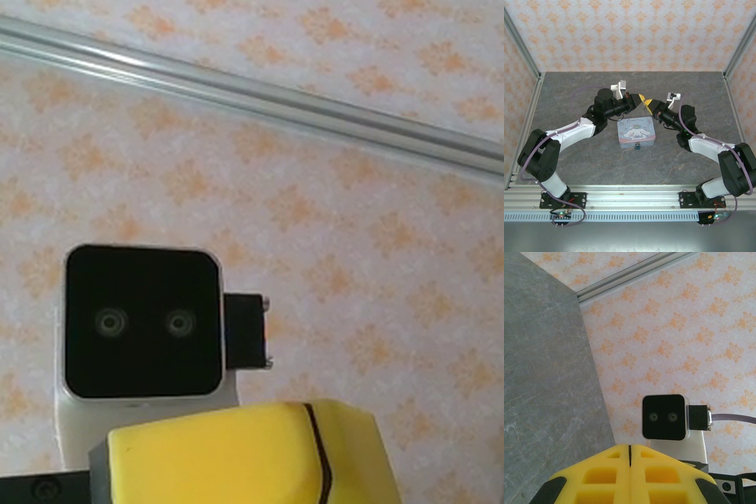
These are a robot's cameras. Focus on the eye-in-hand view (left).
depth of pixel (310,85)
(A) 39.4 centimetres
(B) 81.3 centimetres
B
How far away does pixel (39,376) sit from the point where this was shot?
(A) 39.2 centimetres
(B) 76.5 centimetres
B
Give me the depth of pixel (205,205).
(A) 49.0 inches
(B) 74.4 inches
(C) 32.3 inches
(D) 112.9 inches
C
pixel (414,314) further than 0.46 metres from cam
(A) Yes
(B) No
A
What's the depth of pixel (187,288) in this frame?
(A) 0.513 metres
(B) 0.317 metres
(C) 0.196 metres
C
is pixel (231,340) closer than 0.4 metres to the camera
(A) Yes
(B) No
A
